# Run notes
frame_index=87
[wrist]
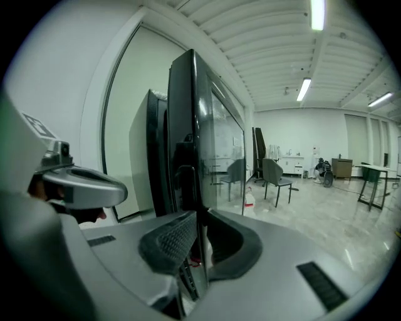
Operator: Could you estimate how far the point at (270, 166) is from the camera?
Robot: I'd say 1.383 m.
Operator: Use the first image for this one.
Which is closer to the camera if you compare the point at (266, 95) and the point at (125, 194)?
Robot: That's the point at (125, 194).
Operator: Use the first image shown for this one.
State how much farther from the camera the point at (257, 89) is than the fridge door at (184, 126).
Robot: I'd say 2.252 m.
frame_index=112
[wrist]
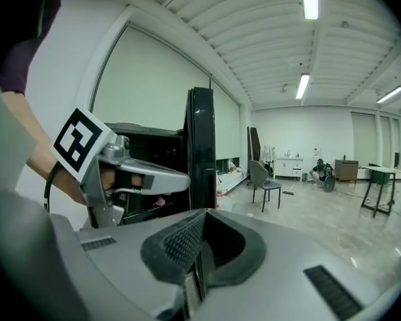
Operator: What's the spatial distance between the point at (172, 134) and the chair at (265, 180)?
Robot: I'd say 1.457 m.
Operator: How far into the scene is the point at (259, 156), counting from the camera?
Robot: The depth is 3.063 m.
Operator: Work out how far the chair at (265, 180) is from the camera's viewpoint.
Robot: Roughly 1.358 m.
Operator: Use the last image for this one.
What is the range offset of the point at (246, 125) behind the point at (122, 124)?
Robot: About 2.826 m.
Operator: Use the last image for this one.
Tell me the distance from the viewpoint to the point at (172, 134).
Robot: It's roughly 0.510 m from the lens.
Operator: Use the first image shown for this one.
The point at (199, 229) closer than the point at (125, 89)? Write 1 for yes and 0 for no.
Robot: 1
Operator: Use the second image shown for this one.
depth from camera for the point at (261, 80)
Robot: That's 2.132 m.
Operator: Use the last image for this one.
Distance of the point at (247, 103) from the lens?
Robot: Looks like 3.218 m.
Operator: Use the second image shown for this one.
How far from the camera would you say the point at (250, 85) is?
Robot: Maybe 2.453 m.
